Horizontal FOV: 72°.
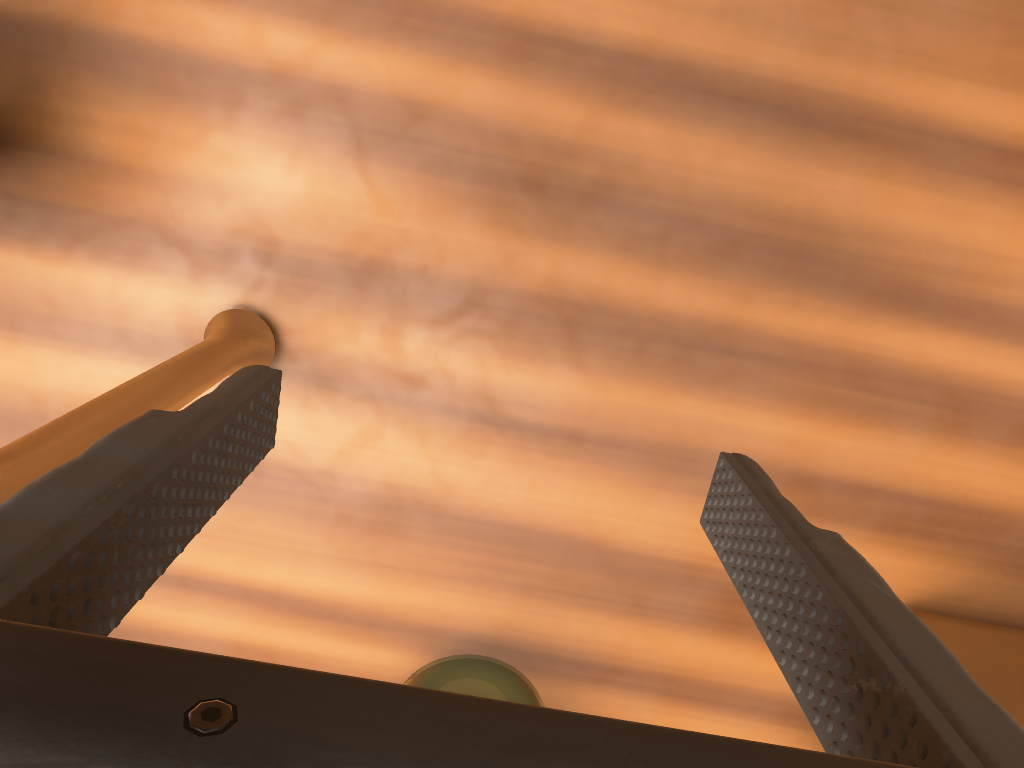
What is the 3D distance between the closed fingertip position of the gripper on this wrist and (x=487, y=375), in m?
0.102

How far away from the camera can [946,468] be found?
12.61 inches

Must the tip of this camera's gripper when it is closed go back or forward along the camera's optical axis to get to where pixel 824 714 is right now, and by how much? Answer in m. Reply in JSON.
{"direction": "back", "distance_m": 0.077}

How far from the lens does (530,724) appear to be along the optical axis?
0.238 ft

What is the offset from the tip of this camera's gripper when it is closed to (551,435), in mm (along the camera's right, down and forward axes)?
(22, 4, 107)

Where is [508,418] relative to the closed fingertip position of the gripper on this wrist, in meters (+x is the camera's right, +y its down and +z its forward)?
(0.003, -0.004, 0.105)

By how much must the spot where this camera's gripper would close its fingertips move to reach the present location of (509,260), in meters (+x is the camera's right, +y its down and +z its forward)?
(0.003, -0.070, 0.086)

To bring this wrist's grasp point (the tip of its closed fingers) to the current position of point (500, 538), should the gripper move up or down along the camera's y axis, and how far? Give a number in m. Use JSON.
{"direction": "down", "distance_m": 0.053}

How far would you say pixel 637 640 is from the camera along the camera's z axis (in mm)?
345

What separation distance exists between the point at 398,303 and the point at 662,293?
4.40 inches

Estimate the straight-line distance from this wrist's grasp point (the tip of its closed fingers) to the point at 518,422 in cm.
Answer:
10.6

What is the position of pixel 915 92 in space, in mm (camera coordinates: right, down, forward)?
(158, -114, 276)

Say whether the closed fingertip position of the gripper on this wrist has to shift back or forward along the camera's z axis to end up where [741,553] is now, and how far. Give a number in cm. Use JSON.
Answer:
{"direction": "back", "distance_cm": 2.8}

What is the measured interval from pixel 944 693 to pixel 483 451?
0.223 m

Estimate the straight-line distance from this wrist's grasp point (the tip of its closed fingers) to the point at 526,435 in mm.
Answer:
108

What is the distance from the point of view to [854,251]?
293 millimetres

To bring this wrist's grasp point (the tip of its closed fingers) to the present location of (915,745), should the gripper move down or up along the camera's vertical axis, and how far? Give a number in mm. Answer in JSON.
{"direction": "down", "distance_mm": 35}

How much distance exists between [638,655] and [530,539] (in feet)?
0.274

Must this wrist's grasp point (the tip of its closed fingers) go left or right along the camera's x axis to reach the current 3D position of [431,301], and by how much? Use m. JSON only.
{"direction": "left", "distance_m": 0.030}

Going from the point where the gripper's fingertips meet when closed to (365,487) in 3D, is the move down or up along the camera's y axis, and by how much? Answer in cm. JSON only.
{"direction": "down", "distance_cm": 2.8}
